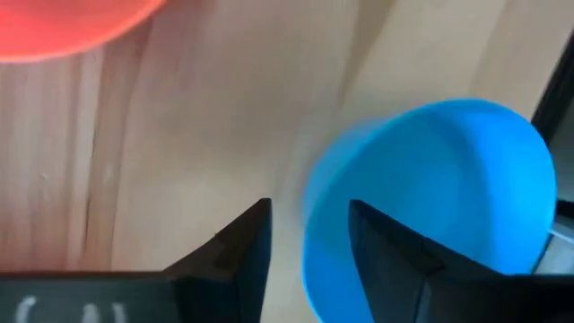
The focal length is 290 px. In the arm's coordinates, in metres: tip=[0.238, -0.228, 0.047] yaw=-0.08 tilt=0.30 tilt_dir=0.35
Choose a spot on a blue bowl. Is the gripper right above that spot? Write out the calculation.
Blue bowl: at (447, 164)
Where the gripper would land: (283, 180)
Offset right in the picture ~ 0.078 m
Offset up in the picture ~ 0.010 m
Picture right, in the arm's axes = (cos(yaw), sin(yaw)) = (cos(-0.08), sin(-0.08)) = (0.997, -0.080)
Picture up, in the arm's axes = (-sin(yaw), cos(yaw)) = (0.080, 0.997)
Move = offset right * picture right + offset up * picture up = 0.078 * (0.997, -0.080) + 0.010 * (0.080, 0.997) = (0.079, 0.004) m
New position = tip + move = (0.238, -0.228) + (0.079, 0.004) = (0.317, -0.224) m
Length of the move = sqrt(0.079**2 + 0.004**2) = 0.079 m
Lined up (within 0.02 m)? 0.079 >= 0.02, so no
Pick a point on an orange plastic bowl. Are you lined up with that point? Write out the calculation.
Orange plastic bowl: at (55, 36)
Where the gripper would land: (283, 180)
Offset right in the picture ~ -0.082 m
Offset up in the picture ~ 0.063 m
Picture right, in the arm's axes = (cos(yaw), sin(yaw)) = (cos(-0.08), sin(-0.08)) = (0.997, -0.080)
Picture up, in the arm's axes = (-sin(yaw), cos(yaw)) = (0.080, 0.997)
Move = offset right * picture right + offset up * picture up = -0.082 * (0.997, -0.080) + 0.063 * (0.080, 0.997) = (-0.077, 0.069) m
New position = tip + move = (0.238, -0.228) + (-0.077, 0.069) = (0.161, -0.159) m
Length of the move = sqrt((-0.077)**2 + 0.069**2) = 0.103 m
Lined up (within 0.02 m)? 0.103 >= 0.02, so no
